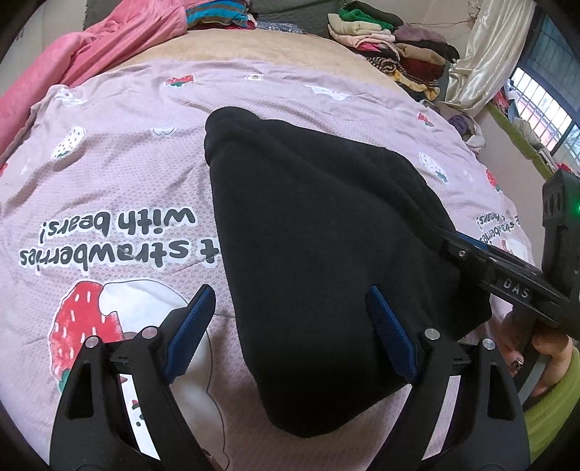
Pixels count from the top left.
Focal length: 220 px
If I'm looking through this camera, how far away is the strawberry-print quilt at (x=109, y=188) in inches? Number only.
6.3
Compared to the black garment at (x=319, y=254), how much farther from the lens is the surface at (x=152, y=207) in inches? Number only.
1.4
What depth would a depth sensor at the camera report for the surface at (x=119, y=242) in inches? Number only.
5.6
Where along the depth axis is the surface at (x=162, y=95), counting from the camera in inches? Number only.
10.7
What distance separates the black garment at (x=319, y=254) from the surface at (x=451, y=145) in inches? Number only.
21.9
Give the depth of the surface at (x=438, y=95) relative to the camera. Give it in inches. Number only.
49.1
